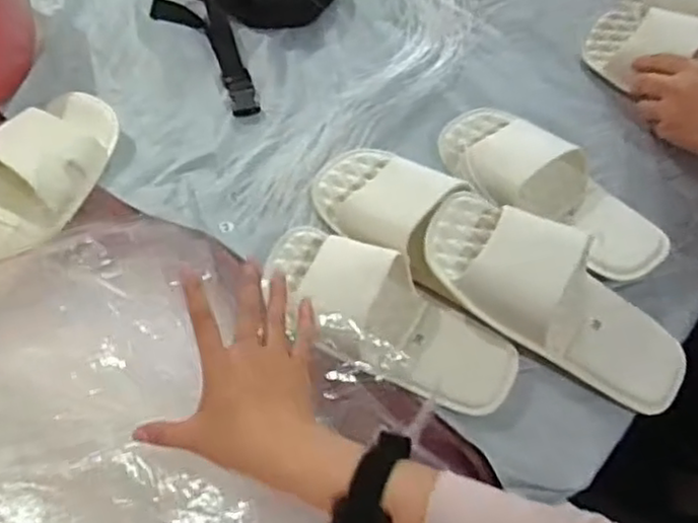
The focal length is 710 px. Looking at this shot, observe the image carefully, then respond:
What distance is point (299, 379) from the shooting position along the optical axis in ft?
1.680

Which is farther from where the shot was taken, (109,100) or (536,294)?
(109,100)

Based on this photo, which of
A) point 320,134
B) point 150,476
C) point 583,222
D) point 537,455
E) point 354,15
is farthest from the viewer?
point 354,15

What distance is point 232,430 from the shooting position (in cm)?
46.6

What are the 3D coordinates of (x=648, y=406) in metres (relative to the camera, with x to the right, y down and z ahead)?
(0.237, 0.115, 0.574)

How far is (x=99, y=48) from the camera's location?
797mm

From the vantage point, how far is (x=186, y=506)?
1.582ft

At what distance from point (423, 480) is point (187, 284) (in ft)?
0.695

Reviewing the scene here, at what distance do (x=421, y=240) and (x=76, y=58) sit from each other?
1.505 feet

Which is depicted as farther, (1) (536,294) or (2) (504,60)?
(2) (504,60)

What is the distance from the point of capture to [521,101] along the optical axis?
750 millimetres

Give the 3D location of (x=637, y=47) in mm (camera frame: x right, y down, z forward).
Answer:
(291, -216, 733)

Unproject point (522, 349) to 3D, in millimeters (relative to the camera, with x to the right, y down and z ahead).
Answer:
(141, 71, 587)

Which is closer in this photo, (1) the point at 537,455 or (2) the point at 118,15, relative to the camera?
(1) the point at 537,455

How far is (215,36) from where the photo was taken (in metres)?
0.774

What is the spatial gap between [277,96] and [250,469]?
1.393 ft

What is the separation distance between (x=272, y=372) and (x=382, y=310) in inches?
5.94

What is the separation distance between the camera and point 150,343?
529mm

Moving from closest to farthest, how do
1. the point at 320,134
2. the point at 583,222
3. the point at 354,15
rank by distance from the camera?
the point at 583,222 < the point at 320,134 < the point at 354,15

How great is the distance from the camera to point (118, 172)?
0.707m

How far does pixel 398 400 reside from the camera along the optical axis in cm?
58.4

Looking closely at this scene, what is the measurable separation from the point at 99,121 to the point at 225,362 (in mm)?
352

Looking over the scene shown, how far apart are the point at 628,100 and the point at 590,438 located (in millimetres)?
336
